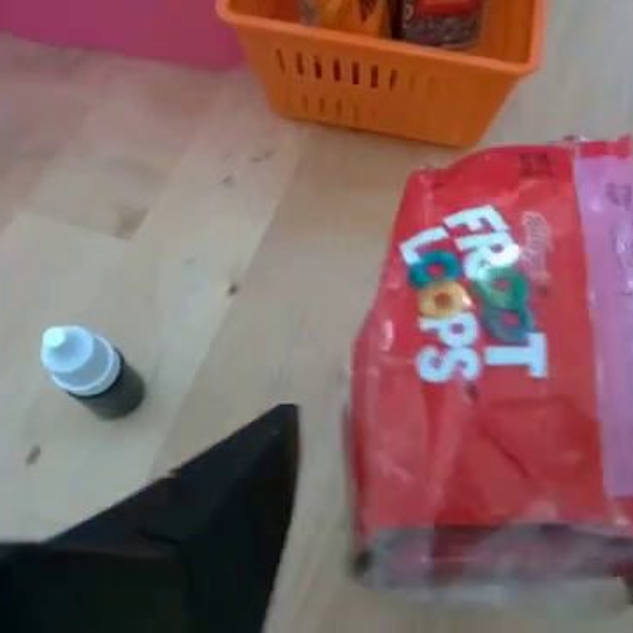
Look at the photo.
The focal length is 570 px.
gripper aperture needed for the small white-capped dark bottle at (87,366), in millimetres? Around 17 millimetres, I'd say.
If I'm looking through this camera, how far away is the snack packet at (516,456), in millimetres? Looks like 70 millimetres.
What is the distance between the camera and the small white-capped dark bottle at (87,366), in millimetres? The camera is 158 millimetres from the small white-capped dark bottle at (87,366).
